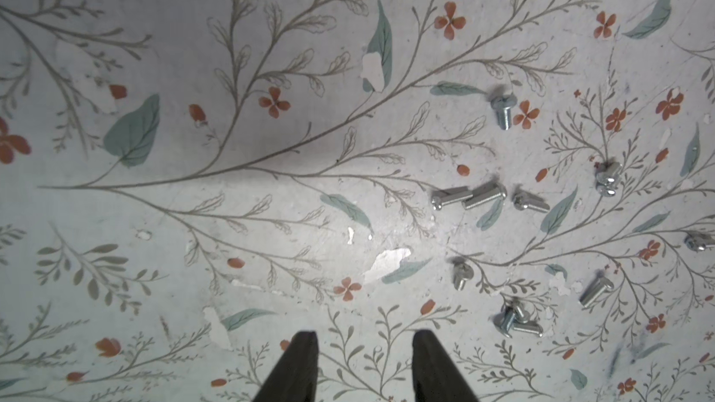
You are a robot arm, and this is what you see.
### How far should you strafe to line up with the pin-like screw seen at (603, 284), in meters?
right by 0.155 m

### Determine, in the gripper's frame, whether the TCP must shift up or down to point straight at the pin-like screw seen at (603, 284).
down

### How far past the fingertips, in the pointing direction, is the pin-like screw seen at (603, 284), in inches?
3.2 in

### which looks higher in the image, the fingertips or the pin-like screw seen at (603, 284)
the pin-like screw seen at (603, 284)

